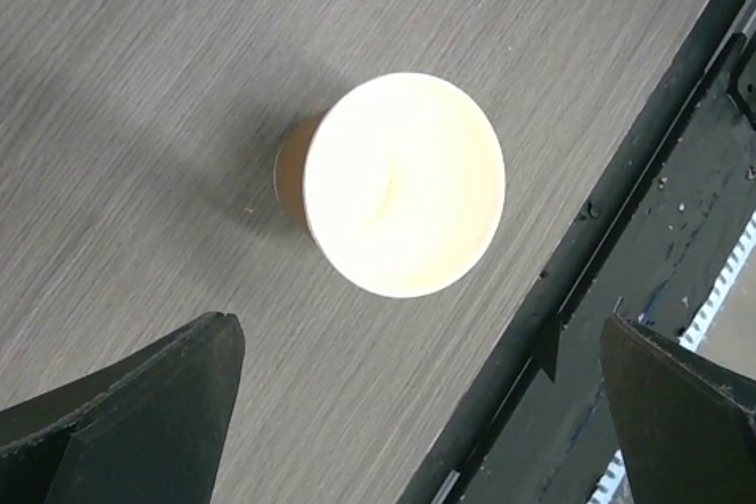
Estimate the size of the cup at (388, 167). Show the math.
Actual size: about 8.7 cm
Endpoints: (344, 97), (458, 279)
Size in the image = sqrt((458 - 344)^2 + (279 - 97)^2) = 215 px
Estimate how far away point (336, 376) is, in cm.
34.3
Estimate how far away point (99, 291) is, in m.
0.280
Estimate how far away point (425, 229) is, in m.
0.283
